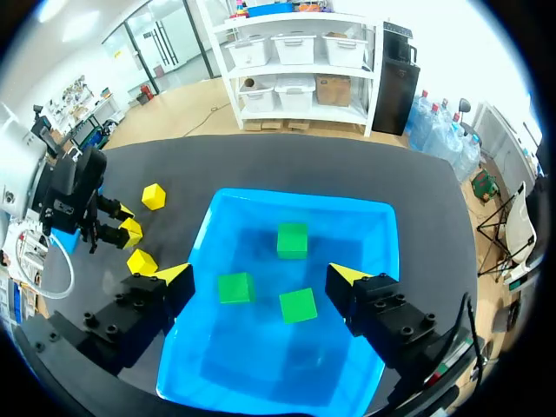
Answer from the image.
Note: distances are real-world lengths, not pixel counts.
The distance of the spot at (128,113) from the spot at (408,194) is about 511 centimeters.
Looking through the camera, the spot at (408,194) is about 21 centimeters away.
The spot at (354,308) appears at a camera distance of 7 centimeters.
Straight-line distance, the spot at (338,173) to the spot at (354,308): 21 centimeters.
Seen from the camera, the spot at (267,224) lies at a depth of 20 centimeters.
